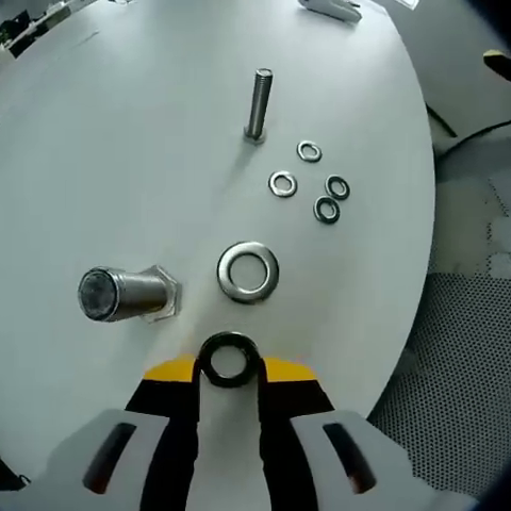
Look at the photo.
I'm about to grab the larger silver washer at column 254, row 249. How wide is it?
(A) 14.7 cm (B) 29.8 cm (C) 3.6 cm (D) 7.3 cm
Answer: (C)
Tell me the distance from the viewpoint to the short metal cylinder at column 112, row 295.
(A) 9.7 cm (B) 6.5 cm
Answer: (B)
How far does the larger silver washer at column 254, row 249 lie from the point of view of this shot?
(A) 13.5 cm (B) 25.1 cm
Answer: (A)
